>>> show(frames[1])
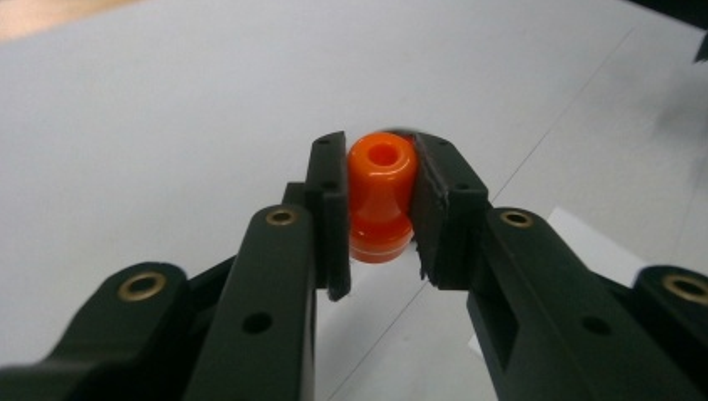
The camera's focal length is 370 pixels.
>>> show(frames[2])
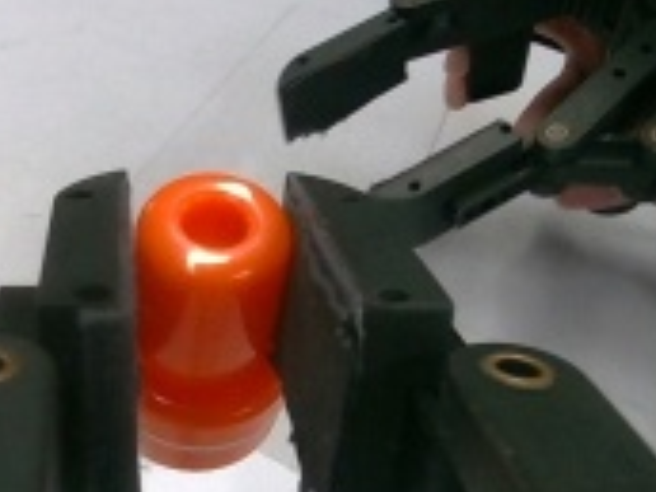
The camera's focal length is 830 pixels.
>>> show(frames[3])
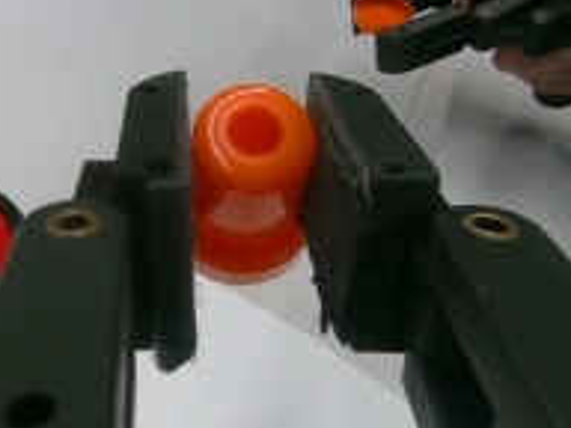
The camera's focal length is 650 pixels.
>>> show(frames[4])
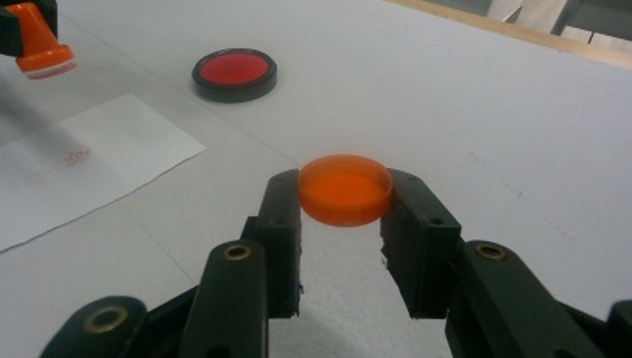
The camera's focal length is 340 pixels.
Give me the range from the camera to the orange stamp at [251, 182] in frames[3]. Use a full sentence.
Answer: Judging by eye, the orange stamp at [251, 182] in frames[3] is 9.4 centimeters from the camera.
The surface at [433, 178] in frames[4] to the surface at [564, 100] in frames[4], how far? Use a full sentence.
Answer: Taking depth into account, the surface at [433, 178] in frames[4] and the surface at [564, 100] in frames[4] are 15.5 centimeters apart.
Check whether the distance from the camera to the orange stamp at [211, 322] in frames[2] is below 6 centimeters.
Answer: no
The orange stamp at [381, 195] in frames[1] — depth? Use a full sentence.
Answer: From where the picture was taken, the orange stamp at [381, 195] in frames[1] is about 10.4 centimeters away.
